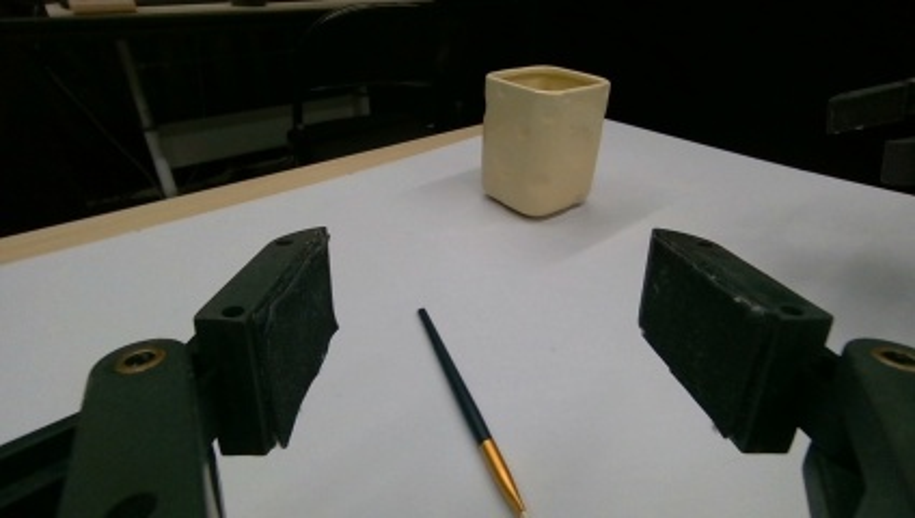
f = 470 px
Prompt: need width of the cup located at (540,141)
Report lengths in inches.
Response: 4.0

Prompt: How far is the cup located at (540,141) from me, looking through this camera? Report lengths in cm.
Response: 36.5

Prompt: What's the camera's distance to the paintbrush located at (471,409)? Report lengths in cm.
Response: 22.8

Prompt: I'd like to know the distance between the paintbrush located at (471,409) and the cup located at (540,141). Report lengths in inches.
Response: 8.7

